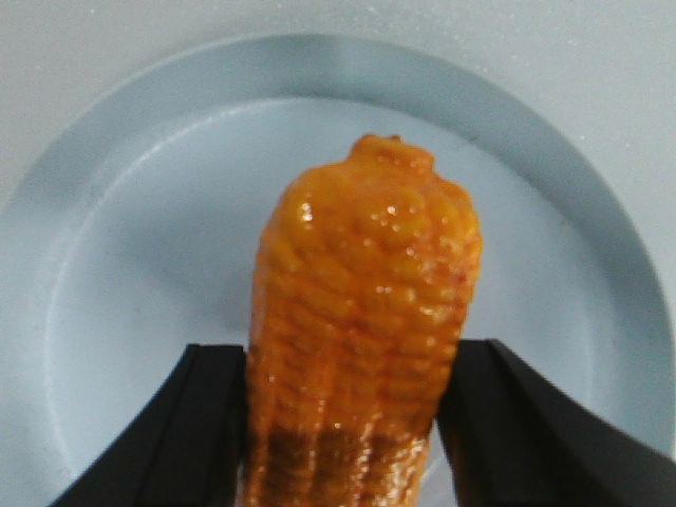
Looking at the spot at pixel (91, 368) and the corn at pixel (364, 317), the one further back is the spot at pixel (91, 368).
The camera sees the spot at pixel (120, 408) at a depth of 0.150 meters.
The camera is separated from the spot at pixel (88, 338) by 0.149 meters.
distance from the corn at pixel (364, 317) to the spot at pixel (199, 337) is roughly 0.073 meters
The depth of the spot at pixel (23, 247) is 0.149 meters.
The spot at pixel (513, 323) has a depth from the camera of 0.142 meters.
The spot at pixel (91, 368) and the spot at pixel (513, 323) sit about 0.119 meters from each other.
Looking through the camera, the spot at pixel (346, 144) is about 0.140 meters away.
